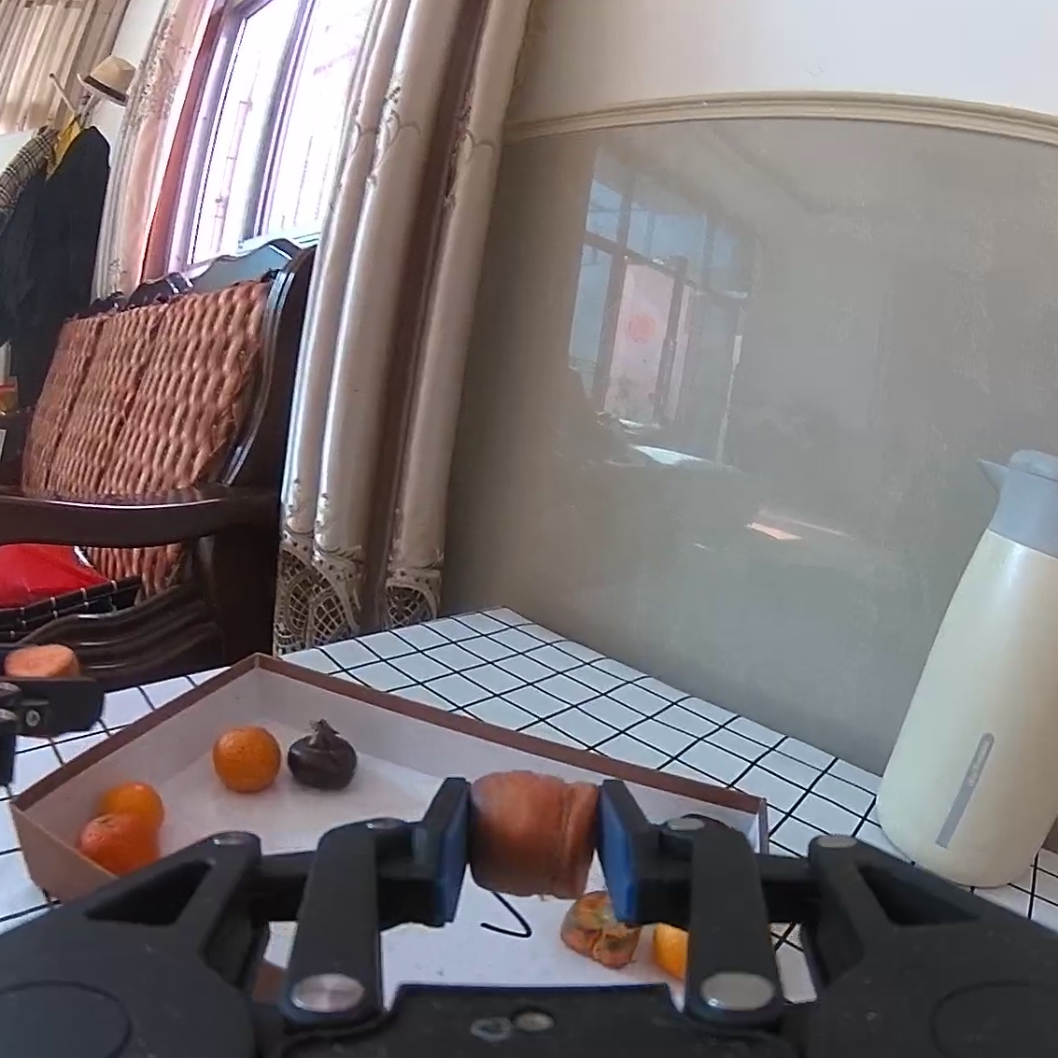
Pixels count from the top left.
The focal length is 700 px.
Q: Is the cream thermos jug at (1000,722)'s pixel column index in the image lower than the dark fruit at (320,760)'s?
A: No.
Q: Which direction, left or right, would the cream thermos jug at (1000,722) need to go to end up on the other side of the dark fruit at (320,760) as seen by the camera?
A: Left.
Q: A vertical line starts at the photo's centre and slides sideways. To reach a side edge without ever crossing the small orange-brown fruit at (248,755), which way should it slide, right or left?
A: Right.
